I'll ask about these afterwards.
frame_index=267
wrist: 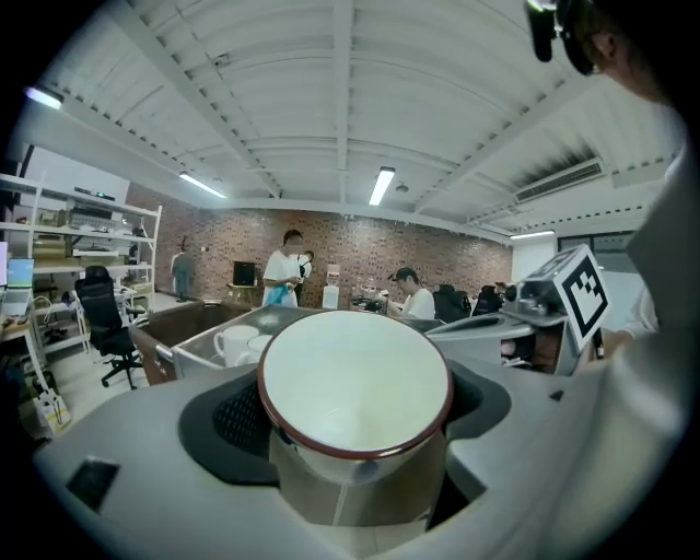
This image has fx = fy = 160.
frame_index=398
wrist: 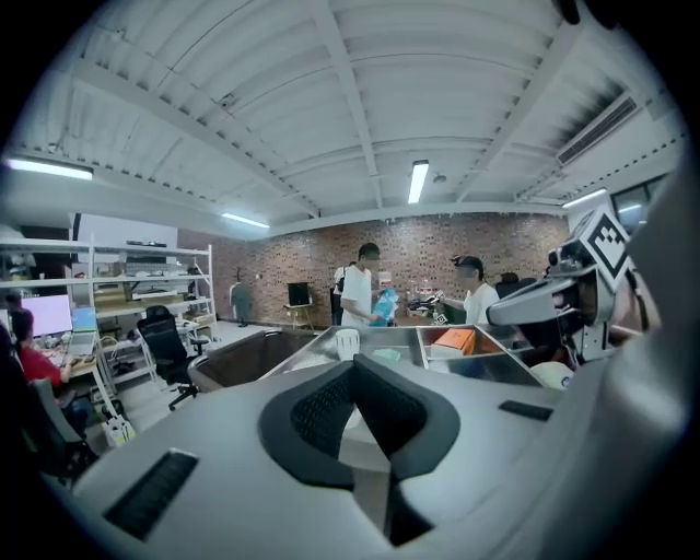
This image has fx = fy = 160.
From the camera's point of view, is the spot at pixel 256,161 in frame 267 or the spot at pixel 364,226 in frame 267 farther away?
spot at pixel 364,226 in frame 267

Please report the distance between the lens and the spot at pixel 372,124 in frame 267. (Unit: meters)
1.47

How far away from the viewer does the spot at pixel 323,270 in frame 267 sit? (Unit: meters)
3.53

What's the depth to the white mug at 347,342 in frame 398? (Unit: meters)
0.48

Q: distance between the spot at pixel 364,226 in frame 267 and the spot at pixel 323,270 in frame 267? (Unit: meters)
1.33

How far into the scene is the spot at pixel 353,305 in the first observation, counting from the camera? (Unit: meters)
3.29

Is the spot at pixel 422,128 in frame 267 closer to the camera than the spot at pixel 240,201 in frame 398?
yes

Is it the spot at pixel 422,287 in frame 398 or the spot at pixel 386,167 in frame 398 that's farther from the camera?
spot at pixel 422,287 in frame 398

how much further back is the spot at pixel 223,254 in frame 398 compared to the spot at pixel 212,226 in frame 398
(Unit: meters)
1.62

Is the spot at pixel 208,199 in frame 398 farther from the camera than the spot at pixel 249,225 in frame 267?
no

